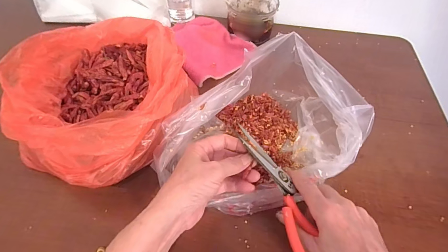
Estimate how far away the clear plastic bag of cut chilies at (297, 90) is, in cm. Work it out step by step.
Edges: (160, 184), (318, 53)
Actual size ≈ 26.4 cm
Apparent size = √((318 - 160)² + (184 - 53)²) = 205 px
Focal length ≈ 270 px
Distance = focal length × actual size / apparent size = 270 × 26.4 / 205 = 34.8 cm
